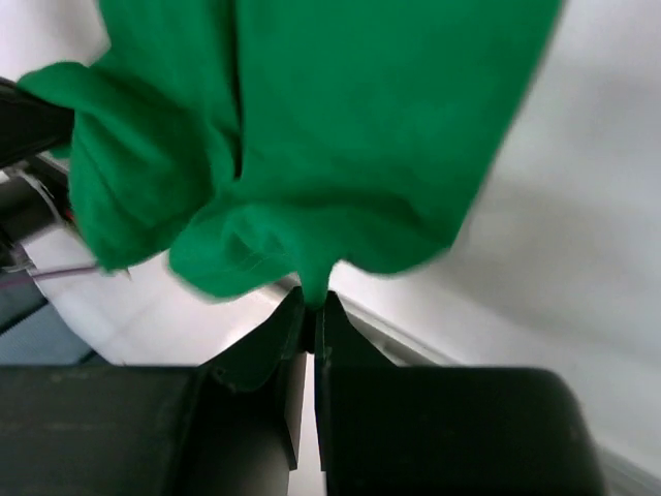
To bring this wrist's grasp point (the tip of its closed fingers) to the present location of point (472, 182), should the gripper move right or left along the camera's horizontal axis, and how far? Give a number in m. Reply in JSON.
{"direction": "right", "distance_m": 0.060}

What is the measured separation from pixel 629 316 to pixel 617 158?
6.4cm

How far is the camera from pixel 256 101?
7.42 inches

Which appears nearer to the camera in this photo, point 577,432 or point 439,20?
point 577,432

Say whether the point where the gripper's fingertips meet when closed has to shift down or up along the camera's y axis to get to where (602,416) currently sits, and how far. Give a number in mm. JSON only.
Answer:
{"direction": "down", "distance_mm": 59}

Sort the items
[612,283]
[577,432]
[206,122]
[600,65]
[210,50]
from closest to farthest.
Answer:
[577,432], [600,65], [612,283], [210,50], [206,122]

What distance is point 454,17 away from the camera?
0.403 feet

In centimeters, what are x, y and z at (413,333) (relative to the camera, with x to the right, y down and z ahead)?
(4.7, 4.5, 23.0)

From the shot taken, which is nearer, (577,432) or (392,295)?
(577,432)

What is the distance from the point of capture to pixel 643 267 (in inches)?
5.37

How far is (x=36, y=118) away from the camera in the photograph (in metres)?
0.198

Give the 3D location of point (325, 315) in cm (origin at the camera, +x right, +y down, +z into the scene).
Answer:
(-0.1, 1.7, 11.2)

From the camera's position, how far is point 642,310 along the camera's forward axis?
5.73 inches

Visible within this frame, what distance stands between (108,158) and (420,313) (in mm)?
184

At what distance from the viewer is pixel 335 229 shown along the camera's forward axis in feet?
0.559

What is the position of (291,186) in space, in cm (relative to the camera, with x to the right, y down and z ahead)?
(-1.9, -3.3, 20.0)

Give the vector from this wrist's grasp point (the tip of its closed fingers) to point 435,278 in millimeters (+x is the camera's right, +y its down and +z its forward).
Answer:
(57, -5, 46)

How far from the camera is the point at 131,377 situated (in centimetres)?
3.4

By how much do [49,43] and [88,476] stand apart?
0.337m

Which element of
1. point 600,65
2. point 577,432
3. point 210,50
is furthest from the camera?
point 210,50

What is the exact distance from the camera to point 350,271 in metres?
0.230

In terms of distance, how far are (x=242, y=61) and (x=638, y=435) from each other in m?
0.245

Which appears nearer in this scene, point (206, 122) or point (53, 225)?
point (206, 122)

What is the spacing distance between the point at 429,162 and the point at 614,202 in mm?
63

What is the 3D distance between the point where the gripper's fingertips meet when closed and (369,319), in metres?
0.105

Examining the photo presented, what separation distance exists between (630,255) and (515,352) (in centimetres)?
7.5

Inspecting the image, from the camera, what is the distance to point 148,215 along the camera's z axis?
22.9cm
